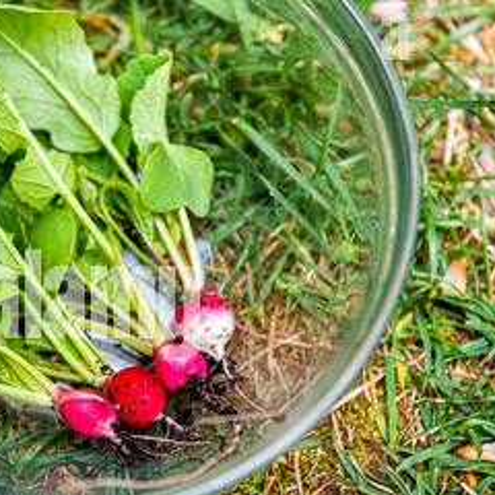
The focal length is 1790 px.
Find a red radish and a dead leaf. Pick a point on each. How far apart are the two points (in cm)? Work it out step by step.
Red radish: at (207, 324), depth ≈ 63.2 cm
Dead leaf: at (493, 454), depth ≈ 65.8 cm
Gap in the image plane ≈ 11.7 cm
Depth gap = 65.8 − 63.2 = 2.6 cm
Distance = √(gap in the image plane² + depth gap²) = √(11.7² + 2.6²) = 12.0 cm
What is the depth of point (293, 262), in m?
0.67
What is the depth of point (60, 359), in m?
0.65
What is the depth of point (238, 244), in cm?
67.3
